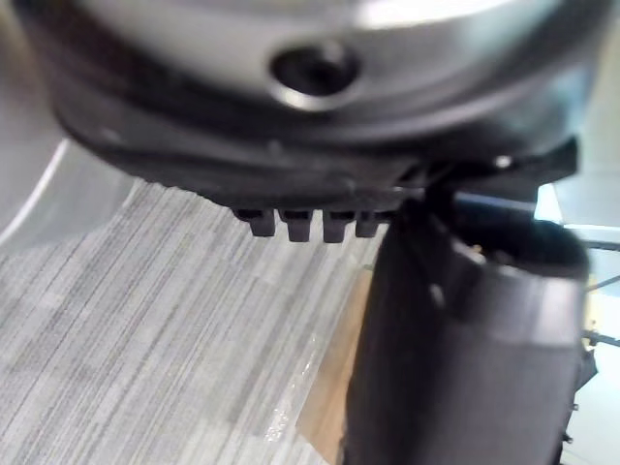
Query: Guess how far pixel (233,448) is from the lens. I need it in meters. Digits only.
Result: 0.822
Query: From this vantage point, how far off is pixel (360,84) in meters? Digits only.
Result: 0.045
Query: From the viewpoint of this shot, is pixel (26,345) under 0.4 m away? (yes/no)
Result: no
